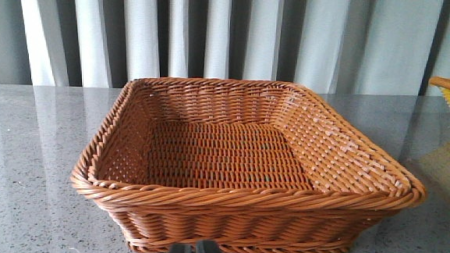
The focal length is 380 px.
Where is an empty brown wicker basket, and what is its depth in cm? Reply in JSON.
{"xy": [247, 196], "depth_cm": 23.9}
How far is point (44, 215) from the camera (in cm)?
33.3
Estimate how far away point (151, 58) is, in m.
0.735
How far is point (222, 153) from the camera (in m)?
0.444
